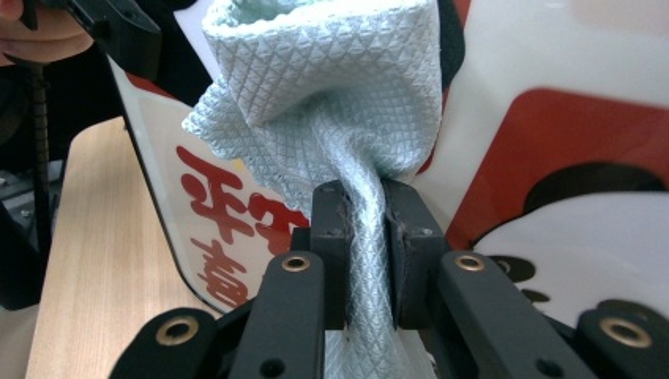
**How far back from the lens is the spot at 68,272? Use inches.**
10.8 inches.

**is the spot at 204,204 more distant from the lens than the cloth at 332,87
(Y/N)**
Y.

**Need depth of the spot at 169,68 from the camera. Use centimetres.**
13.2 centimetres.

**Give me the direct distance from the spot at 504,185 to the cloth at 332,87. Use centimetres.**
5.2 centimetres.

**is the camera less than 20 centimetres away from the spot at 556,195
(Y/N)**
Y.

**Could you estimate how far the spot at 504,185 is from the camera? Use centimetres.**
9.0 centimetres.

